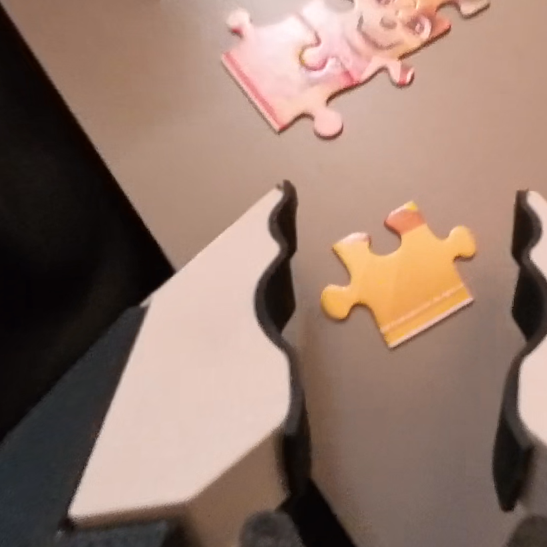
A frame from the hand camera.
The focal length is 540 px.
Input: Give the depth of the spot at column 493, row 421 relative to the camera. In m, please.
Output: 0.157 metres.
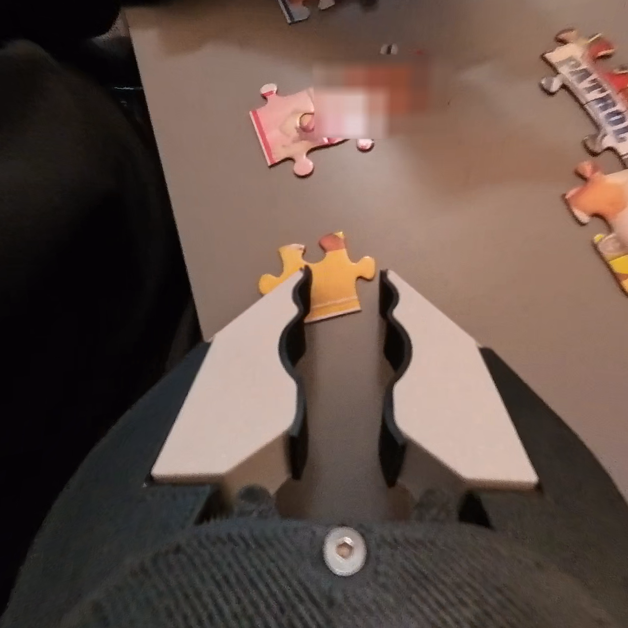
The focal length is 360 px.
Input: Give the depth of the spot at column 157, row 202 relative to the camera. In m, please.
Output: 0.224 metres.
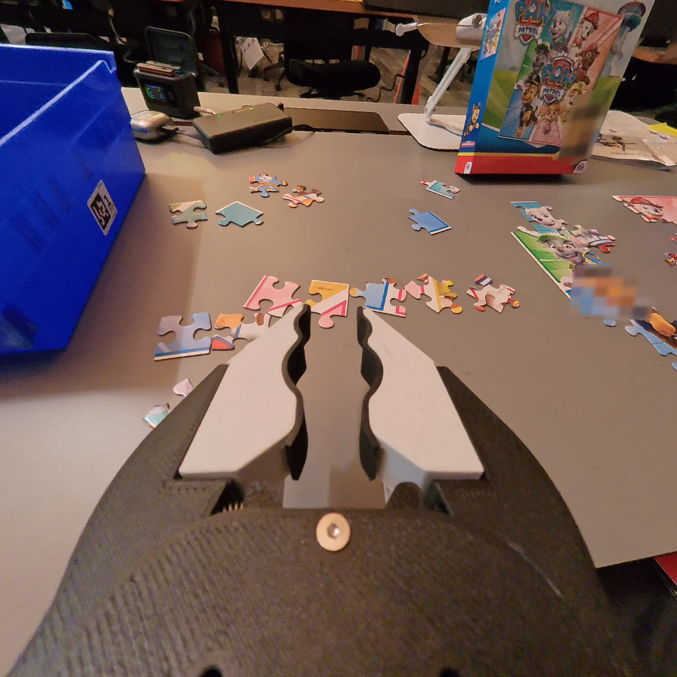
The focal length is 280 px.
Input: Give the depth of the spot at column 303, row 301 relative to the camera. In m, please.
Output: 0.239 metres.
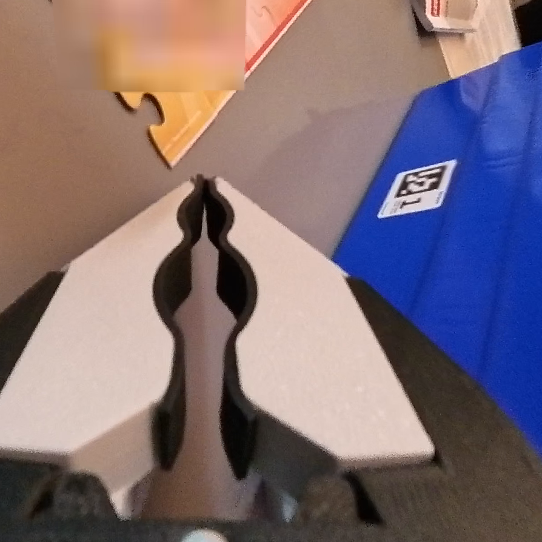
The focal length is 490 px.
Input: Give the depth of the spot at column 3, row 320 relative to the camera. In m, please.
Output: 0.080 metres.
